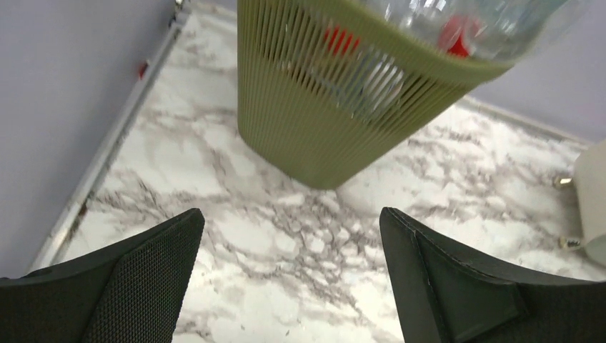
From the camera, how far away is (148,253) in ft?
0.322

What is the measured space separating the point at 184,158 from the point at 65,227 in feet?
0.523

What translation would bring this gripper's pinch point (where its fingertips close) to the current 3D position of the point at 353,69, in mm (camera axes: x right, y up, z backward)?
(43, 98, -83)

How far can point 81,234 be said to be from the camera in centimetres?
36.4

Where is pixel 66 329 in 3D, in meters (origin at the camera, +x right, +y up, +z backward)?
(-0.051, -0.033, -0.065)

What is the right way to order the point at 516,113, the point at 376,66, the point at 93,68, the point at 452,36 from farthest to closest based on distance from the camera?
the point at 516,113, the point at 93,68, the point at 376,66, the point at 452,36

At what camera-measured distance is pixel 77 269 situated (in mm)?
77

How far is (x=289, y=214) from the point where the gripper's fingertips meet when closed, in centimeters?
29.5

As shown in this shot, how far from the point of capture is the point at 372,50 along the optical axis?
0.682 feet

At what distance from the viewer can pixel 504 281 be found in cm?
6.1

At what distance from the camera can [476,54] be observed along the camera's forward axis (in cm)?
19.0

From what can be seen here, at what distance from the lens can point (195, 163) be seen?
43.4 cm

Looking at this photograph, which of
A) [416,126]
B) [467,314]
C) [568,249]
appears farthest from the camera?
[568,249]

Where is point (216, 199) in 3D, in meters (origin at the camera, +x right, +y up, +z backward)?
(-0.122, -0.033, -0.422)

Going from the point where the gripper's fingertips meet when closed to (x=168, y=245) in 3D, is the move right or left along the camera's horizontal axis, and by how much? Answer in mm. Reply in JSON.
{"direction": "left", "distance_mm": 43}

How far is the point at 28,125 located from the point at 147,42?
25.5cm

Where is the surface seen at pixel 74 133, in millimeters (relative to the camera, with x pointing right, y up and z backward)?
(-291, 53, -386)

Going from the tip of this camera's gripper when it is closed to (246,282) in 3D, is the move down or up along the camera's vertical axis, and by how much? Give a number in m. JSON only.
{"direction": "down", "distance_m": 0.117}

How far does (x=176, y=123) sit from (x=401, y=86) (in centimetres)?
34.0

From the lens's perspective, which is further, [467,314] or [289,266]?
[289,266]

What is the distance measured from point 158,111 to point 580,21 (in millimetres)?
649

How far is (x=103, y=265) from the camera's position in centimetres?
8.0

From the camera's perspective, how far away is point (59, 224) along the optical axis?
366 mm

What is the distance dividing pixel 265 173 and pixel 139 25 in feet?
0.986

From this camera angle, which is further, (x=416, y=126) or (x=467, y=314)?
(x=416, y=126)

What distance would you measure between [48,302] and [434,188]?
0.538 metres

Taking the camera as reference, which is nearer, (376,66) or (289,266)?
(376,66)
